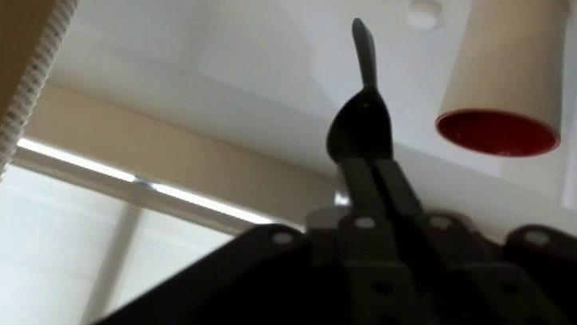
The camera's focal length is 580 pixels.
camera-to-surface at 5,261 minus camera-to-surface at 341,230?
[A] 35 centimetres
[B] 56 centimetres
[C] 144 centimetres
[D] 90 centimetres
[D]
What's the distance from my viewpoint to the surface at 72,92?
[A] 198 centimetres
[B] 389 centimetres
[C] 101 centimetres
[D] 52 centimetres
[C]
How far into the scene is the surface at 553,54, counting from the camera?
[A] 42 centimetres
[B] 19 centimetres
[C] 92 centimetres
[A]
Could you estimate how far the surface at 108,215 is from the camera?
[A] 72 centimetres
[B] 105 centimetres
[B]
